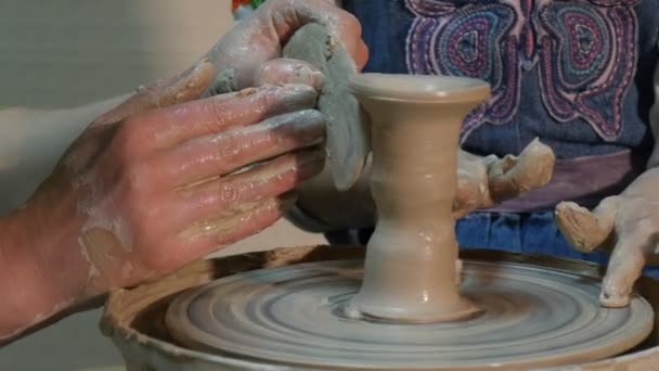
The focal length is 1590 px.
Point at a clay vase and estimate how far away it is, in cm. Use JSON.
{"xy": [413, 195], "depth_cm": 81.0}
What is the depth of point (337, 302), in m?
0.842
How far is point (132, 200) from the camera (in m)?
0.861
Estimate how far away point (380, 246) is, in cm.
82.3
